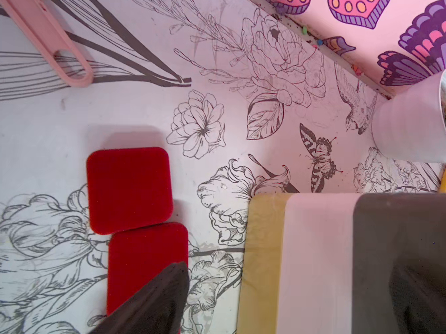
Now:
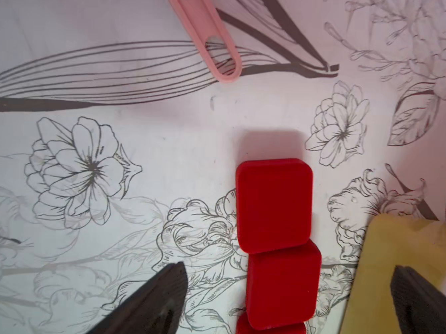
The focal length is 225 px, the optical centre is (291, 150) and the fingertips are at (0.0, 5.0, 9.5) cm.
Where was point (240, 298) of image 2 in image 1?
[102, 301]
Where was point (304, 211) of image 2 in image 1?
[164, 188]
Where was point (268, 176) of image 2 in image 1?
[120, 158]
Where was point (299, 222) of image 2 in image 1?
[161, 200]
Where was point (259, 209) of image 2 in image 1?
[112, 189]
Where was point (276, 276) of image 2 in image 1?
[137, 256]
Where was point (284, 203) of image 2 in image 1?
[140, 182]
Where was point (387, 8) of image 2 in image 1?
[226, 42]
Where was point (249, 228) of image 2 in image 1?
[103, 208]
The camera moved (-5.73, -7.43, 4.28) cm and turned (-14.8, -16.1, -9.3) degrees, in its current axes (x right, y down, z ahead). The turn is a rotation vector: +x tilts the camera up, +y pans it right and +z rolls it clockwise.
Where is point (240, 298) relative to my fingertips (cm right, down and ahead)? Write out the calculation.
Same point in image 1: (102, 301)
Lens distortion: small
With the camera's turn undone = (102, 301) rotated by (14.8, 16.1, 9.3) degrees = (192, 192)
Parallax in y = 192 - 298 = -106 px
Pixels from centre = 192 - 150 = 42 px
Depth = (focal length * move down - pixels from centre * move ahead) / parallax = (225 * (-7.43) - 42 * 4.28) / (-106) = (-1671.75 - 179.76) / (-106) = -1851.51 / (-106) = 17.5 cm
Right of the camera ≈ -4.0 cm
Down from the camera ≈ 10.7 cm
Offset = (right, down, depth) - fingertips = (-4.0, 10.7, 17.5) - (0.0, 5.0, 9.5) = (-4.0, 5.7, 8.0) cm
If I closed now, would that point be between the fingertips? no
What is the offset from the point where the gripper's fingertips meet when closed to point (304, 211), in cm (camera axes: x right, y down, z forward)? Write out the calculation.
Same point in image 1: (164, 188)
Lens distortion: small
With the camera's turn undone = (164, 188) rotated by (14.8, 16.1, 9.3) degrees = (238, 114)
Parallax in y = 114 - 211 = -97 px
Pixels from centre = 114 - 150 = -36 px
Depth = (focal length * move down - pixels from centre * move ahead) / parallax = (225 * (-7.43) - (-36) * 4.28) / (-97) = (-1671.75 - (-154.08)) / (-97) = -1517.67 / (-97) = 15.6 cm
Right of the camera ≈ 0.9 cm
Down from the camera ≈ 3.9 cm
Offset = (right, down, depth) - fingertips = (0.9, 3.9, 15.6) - (0.0, 5.0, 9.5) = (0.9, -1.1, 6.1) cm
If I closed now, would that point be between the fingertips? no
